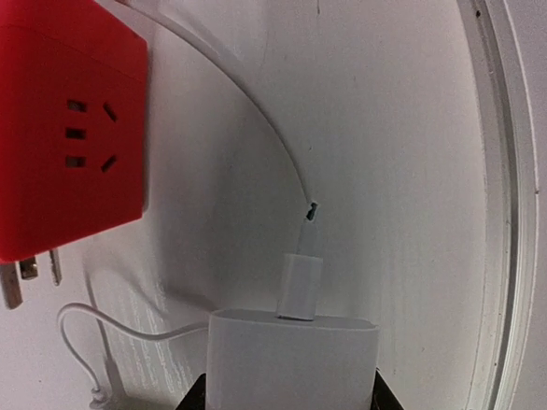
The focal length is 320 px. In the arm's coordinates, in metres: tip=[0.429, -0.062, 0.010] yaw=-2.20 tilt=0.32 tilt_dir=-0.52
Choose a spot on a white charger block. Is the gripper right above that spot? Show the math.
White charger block: at (293, 374)
Going straight down, the gripper lands at: (285, 365)
Gap right in the picture ~ 0.003 m
Gap up in the picture ~ 0.022 m, after correcting for the viewing angle (in raw pixels, the point is below the landing spot)
Picture right, in the arm's axes = (cos(yaw), sin(yaw)) = (cos(-2.20), sin(-2.20)) = (-0.589, -0.808)
Picture up, in the arm's axes = (-sin(yaw), cos(yaw)) = (0.808, -0.589)
Move = gap right * picture right + gap up * picture up = 0.003 * (-0.589, -0.808) + 0.022 * (0.808, -0.589) = (0.016, -0.015) m
New position = tip + move = (0.429, -0.062) + (0.016, -0.015) = (0.445, -0.077) m
Length of the move = sqrt(0.016**2 + (-0.015)**2) = 0.022 m
Lined up (within 0.02 m)? 0.022 >= 0.02, so no
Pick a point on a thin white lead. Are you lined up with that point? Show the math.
Thin white lead: at (69, 342)
Going straight down, the gripper lands at: (285, 365)
Gap right in the picture ~ -0.094 m
Gap up in the picture ~ 0.000 m
Picture right, in the arm's axes = (cos(yaw), sin(yaw)) = (cos(-2.20), sin(-2.20)) = (-0.589, -0.808)
Picture up, in the arm's axes = (-sin(yaw), cos(yaw)) = (0.808, -0.589)
Move = gap right * picture right + gap up * picture up = -0.094 * (-0.589, -0.808) + 0.000 * (0.808, -0.589) = (0.055, 0.076) m
New position = tip + move = (0.429, -0.062) + (0.055, 0.076) = (0.484, 0.014) m
Length of the move = sqrt(0.055**2 + 0.076**2) = 0.094 m
Lined up (within 0.02 m)? 0.094 >= 0.02, so no
